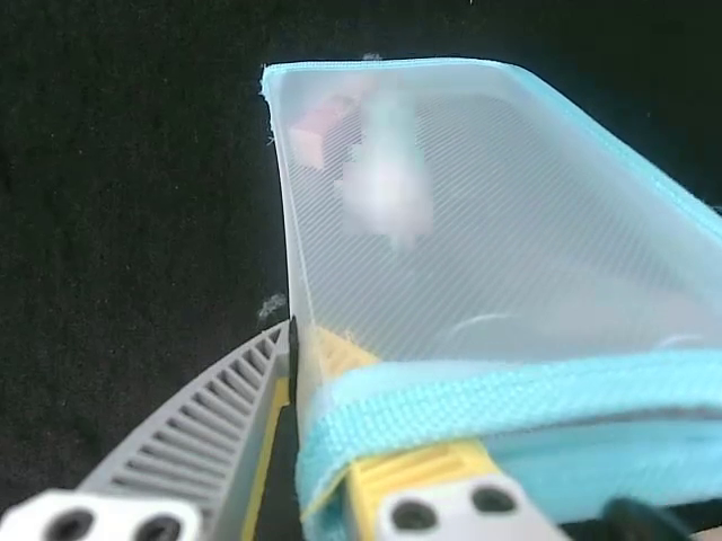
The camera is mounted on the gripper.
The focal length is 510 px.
How far apart are the spot at (x=213, y=331) and the spot at (x=193, y=107) in real space, point to point? Approx. 5.1 inches
How far off is the spot at (x=159, y=85) from whoever took this picture? Approx. 11.7 inches
I need to know: is the spot at (x=213, y=331) over 20 inches from the camera? No
